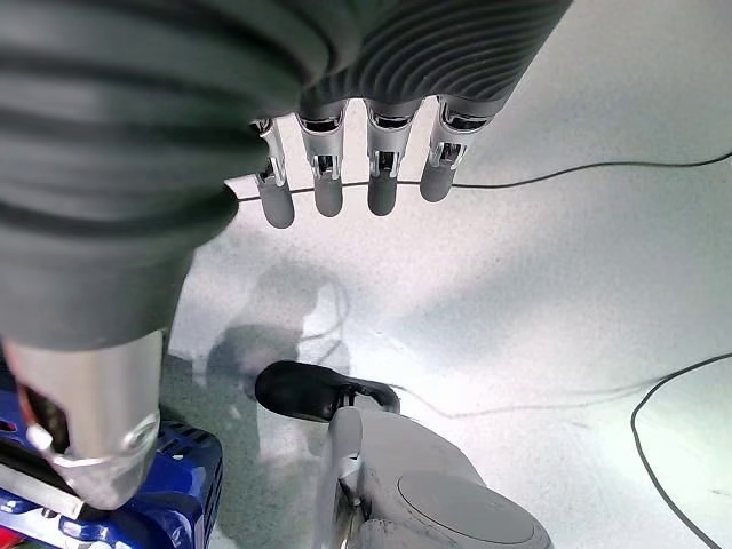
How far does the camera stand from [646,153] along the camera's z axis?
1.931 ft

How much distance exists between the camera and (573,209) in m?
0.566

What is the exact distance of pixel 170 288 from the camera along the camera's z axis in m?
0.065

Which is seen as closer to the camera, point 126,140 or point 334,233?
point 126,140

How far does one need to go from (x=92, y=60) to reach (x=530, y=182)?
631 mm

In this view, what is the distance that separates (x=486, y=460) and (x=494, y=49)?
1.849ft

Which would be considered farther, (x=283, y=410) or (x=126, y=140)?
(x=283, y=410)

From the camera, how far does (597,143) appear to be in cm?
58.4

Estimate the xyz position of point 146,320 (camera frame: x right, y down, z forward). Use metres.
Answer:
(-0.035, 0.006, 0.063)

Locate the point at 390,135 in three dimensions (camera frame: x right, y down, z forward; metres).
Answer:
(0.014, -0.053, 0.126)

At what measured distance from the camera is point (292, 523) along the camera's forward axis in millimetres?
494

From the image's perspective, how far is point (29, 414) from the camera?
6.0cm

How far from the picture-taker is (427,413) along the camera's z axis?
0.520m

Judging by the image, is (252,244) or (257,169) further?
(252,244)

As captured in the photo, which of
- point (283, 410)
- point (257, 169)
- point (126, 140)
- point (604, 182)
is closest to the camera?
point (126, 140)

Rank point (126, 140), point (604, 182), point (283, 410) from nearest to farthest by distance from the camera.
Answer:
point (126, 140) < point (283, 410) < point (604, 182)

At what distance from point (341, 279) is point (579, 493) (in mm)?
463

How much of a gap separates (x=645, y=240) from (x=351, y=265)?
462 millimetres

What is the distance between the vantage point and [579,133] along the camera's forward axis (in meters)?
0.584

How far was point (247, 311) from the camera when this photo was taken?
1.701 ft

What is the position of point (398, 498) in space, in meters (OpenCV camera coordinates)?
(0.022, 0.092, 0.159)

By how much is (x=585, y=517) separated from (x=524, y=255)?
0.389m

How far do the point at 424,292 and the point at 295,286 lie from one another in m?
0.193
